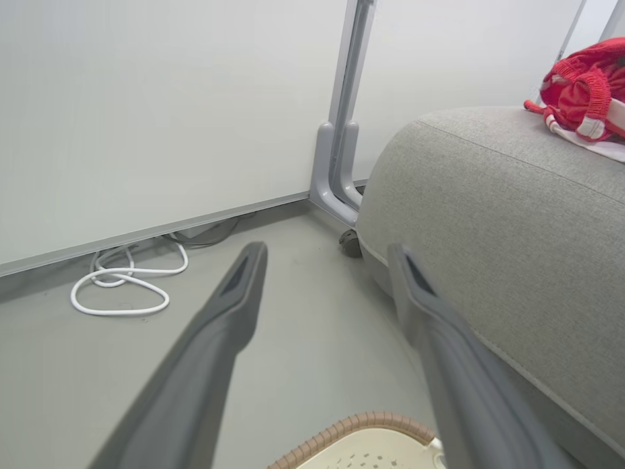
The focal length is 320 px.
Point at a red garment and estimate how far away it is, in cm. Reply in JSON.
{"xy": [587, 85], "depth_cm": 34.7}
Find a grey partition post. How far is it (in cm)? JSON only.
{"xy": [334, 194], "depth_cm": 81.1}
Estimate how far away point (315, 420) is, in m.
0.41
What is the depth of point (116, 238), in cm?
52.3
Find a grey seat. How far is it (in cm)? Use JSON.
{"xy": [590, 258], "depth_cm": 30.2}
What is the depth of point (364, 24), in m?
0.62
